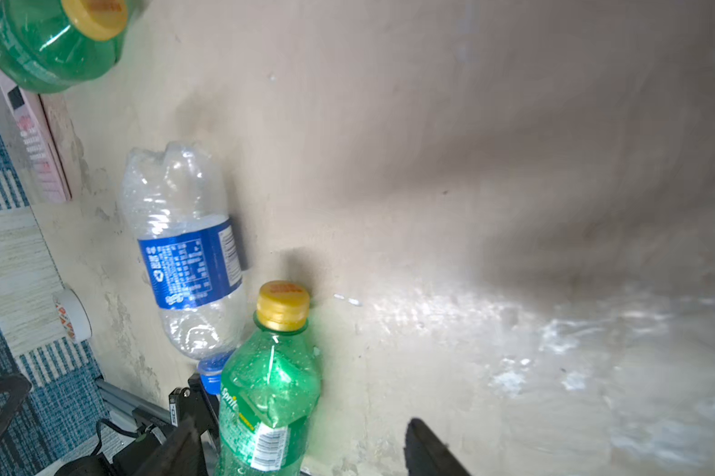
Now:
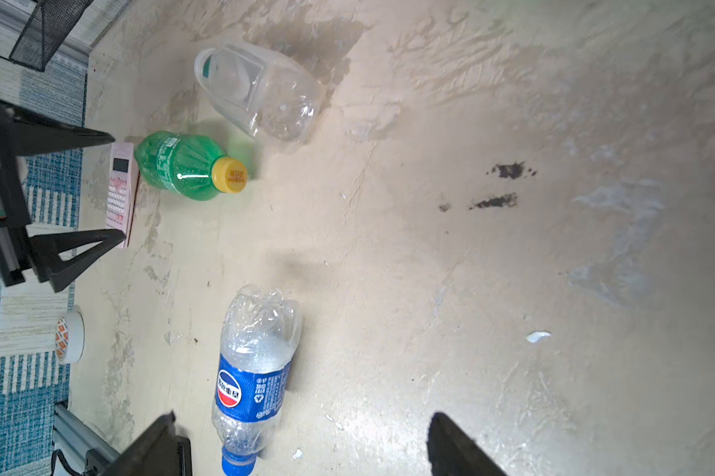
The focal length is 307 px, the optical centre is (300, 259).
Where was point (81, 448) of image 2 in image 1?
[128, 409]
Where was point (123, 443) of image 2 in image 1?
[155, 396]
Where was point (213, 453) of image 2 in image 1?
hidden
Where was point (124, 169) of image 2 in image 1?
[20, 101]
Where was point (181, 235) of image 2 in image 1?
[107, 150]
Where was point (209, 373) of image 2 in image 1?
hidden
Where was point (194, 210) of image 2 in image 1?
[104, 107]
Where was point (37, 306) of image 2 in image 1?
[31, 298]
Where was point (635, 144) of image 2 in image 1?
out of view
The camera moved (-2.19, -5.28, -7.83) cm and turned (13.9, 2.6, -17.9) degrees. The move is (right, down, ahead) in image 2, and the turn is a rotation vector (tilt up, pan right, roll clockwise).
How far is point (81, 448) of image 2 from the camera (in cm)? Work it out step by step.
Same point in image 1: (128, 409)
Lens distortion: small, but non-square pixels can throw off triangulation
Estimated depth ≈ 55.1 cm
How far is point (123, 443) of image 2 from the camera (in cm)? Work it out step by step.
Same point in image 1: (155, 396)
Lens distortion: small, but non-square pixels can throw off triangulation
Estimated depth ≈ 45.5 cm
